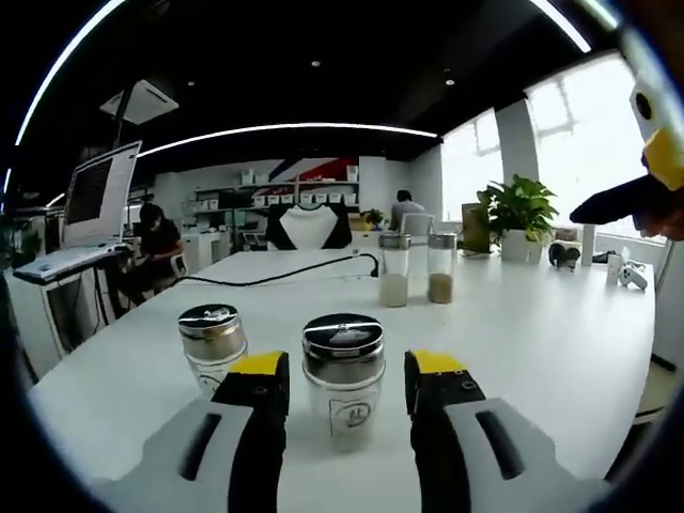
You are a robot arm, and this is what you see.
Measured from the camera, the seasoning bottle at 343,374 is 0.1 m away.
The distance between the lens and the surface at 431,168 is 4.3 m.
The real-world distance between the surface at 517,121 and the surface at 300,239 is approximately 2.9 m.
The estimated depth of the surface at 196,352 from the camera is 0.1 m.
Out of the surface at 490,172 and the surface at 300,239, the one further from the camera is the surface at 490,172.
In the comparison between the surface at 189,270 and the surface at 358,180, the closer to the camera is the surface at 189,270.
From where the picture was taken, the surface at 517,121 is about 1.8 m away.
